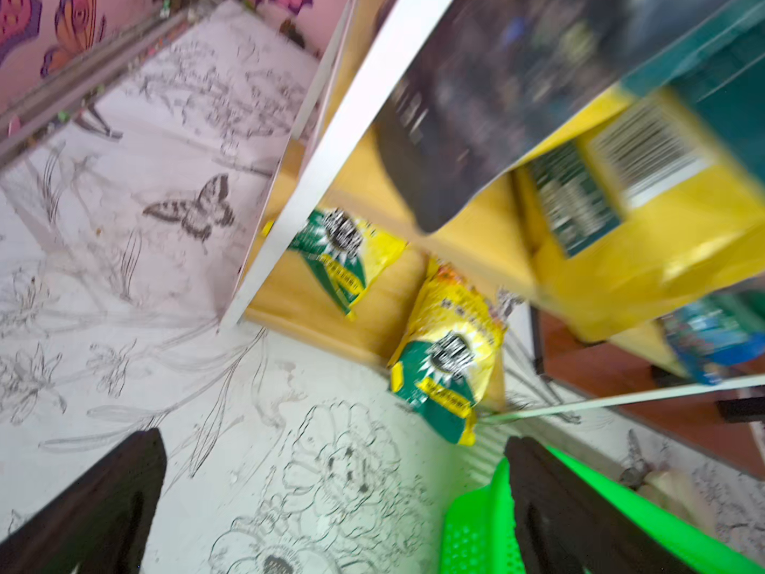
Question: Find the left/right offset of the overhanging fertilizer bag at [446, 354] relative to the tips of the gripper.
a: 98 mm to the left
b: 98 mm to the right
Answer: b: 98 mm to the right

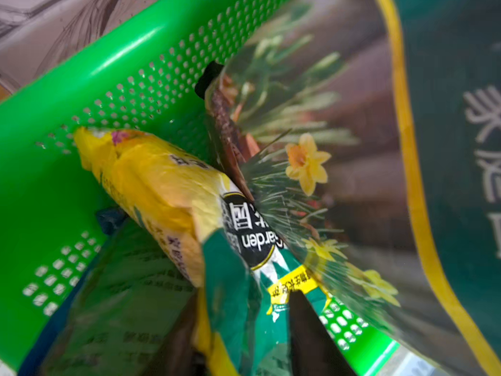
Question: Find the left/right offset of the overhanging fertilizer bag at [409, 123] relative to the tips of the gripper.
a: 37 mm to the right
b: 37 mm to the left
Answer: a: 37 mm to the right

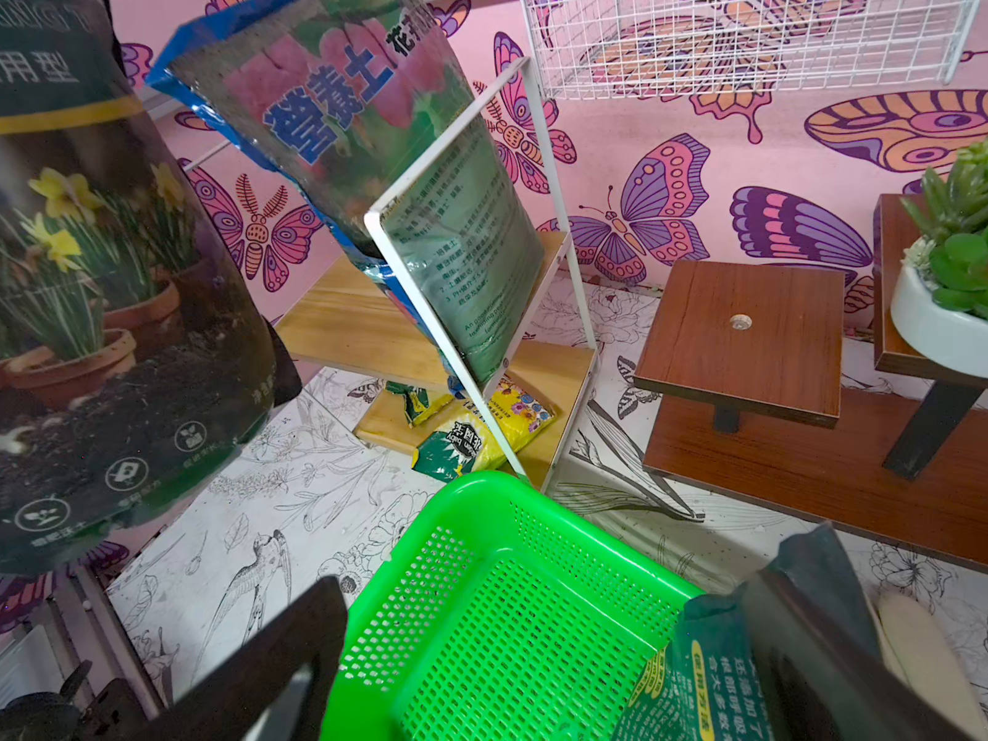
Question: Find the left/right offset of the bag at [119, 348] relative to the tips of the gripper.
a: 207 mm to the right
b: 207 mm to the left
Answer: b: 207 mm to the left

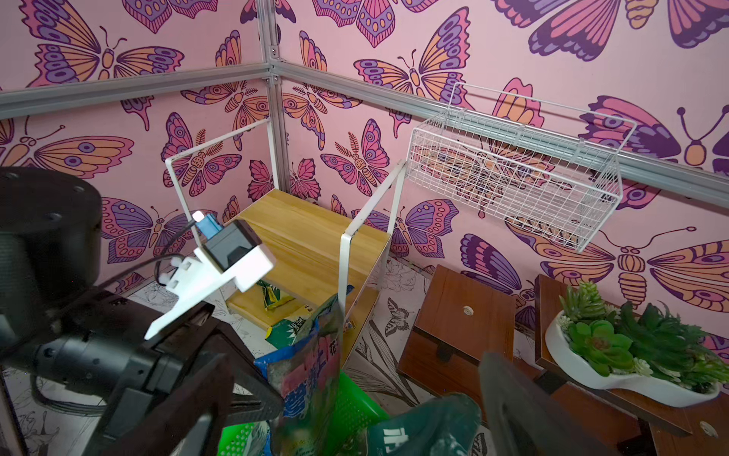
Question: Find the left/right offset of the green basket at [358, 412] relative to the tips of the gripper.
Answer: 2 mm to the left

